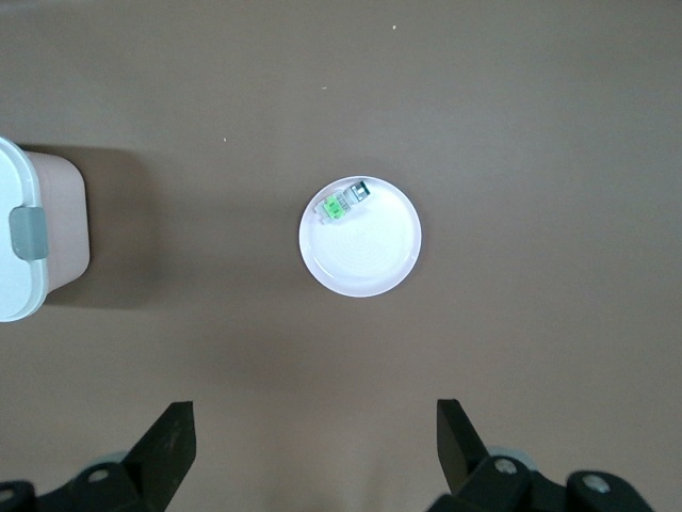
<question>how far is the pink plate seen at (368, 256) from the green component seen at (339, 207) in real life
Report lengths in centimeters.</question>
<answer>9.4 cm</answer>
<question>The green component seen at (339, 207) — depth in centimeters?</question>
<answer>60.6 cm</answer>
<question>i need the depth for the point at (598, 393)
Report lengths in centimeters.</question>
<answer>67.6 cm</answer>
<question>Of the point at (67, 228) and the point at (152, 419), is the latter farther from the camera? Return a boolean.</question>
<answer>true</answer>
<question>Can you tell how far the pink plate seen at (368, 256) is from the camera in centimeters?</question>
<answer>64.6 cm</answer>
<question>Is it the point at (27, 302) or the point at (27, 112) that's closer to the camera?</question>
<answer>the point at (27, 302)</answer>
